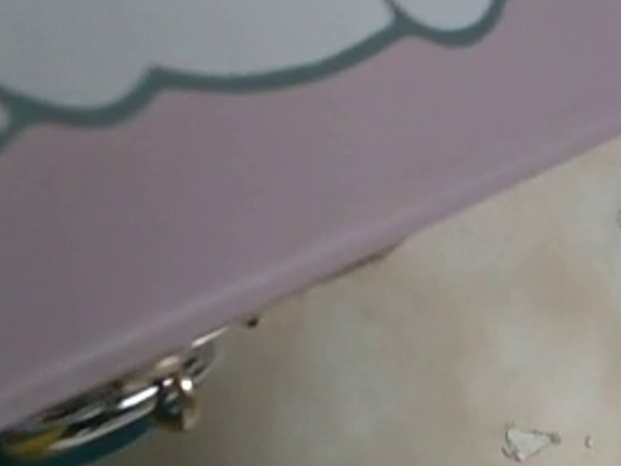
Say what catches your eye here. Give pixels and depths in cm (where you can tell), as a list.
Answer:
- pastel cartoon tin (201,132)
- padlock (77,430): 10.5 cm

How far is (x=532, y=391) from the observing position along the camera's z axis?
0.497ft

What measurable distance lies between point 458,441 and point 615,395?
0.119ft

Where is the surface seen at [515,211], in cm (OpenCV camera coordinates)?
(3.5, -0.4, 15.9)

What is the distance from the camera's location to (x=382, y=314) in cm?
13.9

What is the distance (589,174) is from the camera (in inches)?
6.74

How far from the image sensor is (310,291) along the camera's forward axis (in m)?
0.133

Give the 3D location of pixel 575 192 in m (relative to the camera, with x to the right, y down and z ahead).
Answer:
(0.047, -0.007, 0.168)

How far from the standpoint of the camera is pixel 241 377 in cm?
12.4

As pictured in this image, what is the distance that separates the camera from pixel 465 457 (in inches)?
5.56

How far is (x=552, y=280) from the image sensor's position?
0.160 m

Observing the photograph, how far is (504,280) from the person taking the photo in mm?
154
